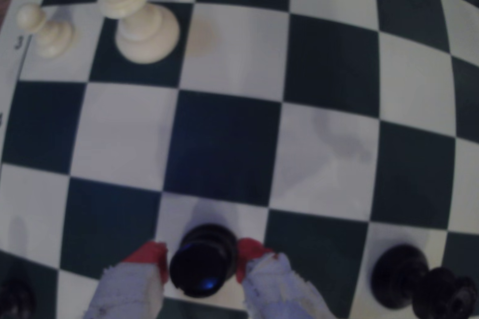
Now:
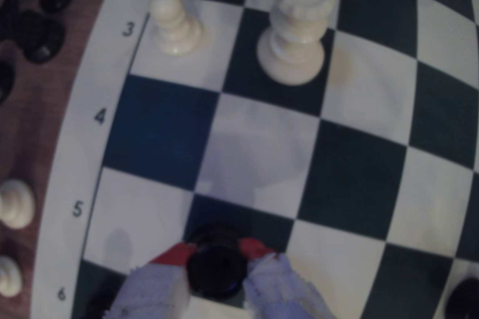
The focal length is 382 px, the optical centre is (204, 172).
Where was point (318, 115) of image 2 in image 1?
[176, 86]
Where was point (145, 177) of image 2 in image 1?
[32, 167]
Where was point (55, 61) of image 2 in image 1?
out of view
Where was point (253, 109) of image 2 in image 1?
[115, 92]
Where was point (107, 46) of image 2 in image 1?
[4, 60]
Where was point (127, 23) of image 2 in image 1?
[18, 38]
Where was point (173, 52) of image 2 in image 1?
[49, 54]
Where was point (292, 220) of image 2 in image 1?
[160, 193]
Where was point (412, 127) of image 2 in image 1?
[285, 83]
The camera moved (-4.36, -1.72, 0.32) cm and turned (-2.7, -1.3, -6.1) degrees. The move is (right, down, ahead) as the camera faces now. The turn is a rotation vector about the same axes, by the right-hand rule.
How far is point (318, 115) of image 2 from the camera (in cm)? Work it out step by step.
Match in image 1: (176, 86)
Lens distortion: too large to triangulate
Depth ≈ 12.8 cm
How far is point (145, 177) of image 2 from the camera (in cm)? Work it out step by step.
Match in image 1: (32, 167)
Lens distortion: too large to triangulate
Depth ≈ 13.6 cm
